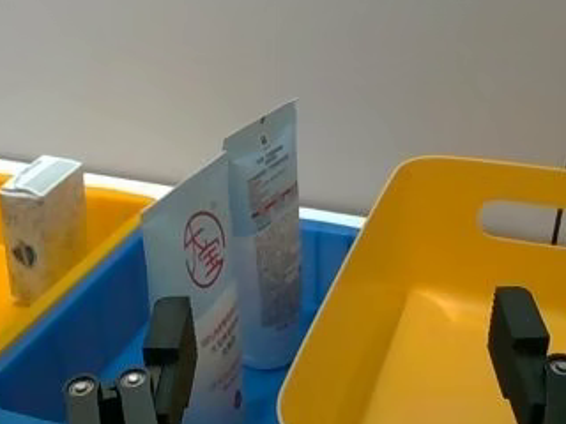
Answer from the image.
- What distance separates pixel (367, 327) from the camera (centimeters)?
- 41 centimeters
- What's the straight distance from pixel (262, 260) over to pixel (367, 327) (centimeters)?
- 7 centimeters
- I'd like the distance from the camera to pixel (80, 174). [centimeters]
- 49 centimeters
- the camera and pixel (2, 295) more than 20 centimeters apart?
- yes
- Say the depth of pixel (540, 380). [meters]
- 0.15 meters
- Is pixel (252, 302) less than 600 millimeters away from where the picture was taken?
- yes
